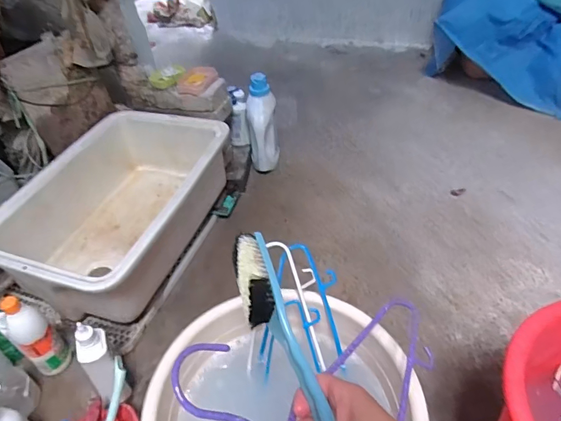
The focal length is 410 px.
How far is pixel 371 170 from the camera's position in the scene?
51.62 inches

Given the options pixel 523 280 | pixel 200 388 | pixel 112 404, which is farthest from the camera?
pixel 523 280

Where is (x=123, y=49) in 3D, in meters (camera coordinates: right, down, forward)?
(-0.445, -0.458, 1.148)

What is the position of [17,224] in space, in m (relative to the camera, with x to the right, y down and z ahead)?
(-0.615, 0.033, 0.933)

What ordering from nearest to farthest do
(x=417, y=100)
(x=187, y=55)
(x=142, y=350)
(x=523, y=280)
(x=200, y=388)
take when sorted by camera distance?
(x=200, y=388) < (x=142, y=350) < (x=523, y=280) < (x=417, y=100) < (x=187, y=55)

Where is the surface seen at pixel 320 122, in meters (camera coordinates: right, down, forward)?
(0.146, -0.324, 1.528)

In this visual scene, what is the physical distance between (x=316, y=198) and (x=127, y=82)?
2.135 ft

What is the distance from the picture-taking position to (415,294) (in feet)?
3.12

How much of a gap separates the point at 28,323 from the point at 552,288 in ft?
3.65

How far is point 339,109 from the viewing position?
5.114 feet

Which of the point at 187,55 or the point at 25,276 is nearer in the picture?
the point at 25,276

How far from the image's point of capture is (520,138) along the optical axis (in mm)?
1361

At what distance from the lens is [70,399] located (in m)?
0.82

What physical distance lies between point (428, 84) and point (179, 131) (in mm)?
1049

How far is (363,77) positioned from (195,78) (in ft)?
2.69

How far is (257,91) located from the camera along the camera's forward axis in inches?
47.77

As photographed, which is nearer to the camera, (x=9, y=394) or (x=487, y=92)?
(x=9, y=394)

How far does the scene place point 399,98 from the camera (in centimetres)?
159.0

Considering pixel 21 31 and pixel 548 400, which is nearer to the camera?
pixel 548 400

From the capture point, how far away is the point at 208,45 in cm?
212.4

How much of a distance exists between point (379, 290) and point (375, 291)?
1.1 cm

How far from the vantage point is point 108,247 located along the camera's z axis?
105.1 cm

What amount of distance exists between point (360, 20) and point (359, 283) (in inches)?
58.26
